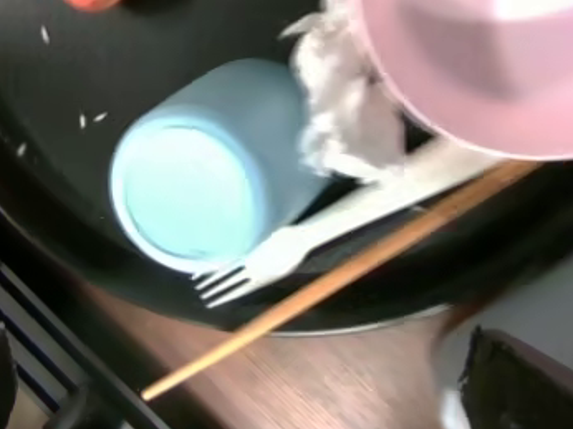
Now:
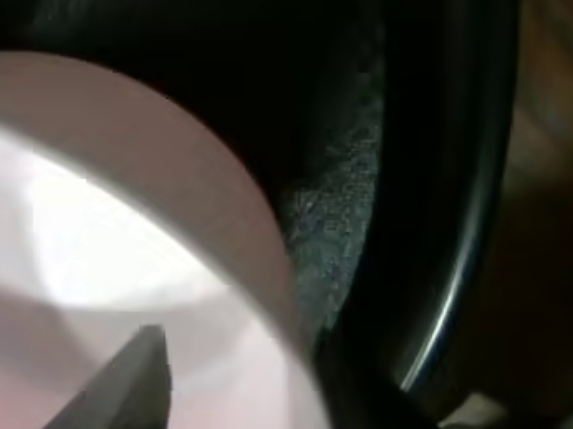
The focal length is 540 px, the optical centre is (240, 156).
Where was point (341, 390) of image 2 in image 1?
on the gripper
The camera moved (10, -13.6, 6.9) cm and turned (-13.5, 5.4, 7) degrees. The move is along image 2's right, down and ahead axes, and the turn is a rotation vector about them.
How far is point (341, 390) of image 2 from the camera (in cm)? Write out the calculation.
In image 1: it moves with the camera, so can't triangulate
Depth ≈ 7.6 cm
